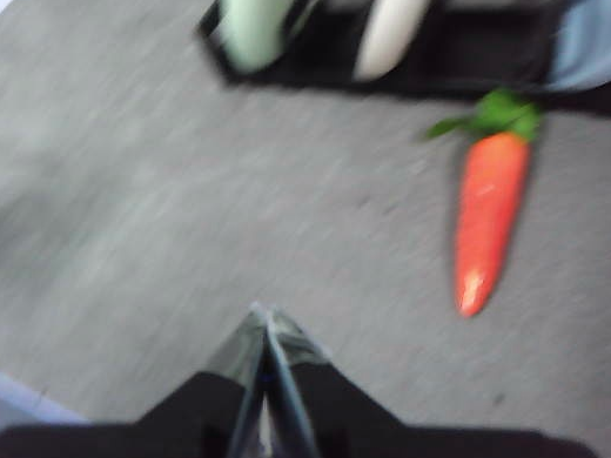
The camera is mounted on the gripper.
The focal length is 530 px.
Q: The carrot at (504, 122) within 7 inches of the fingers' ends?
A: no
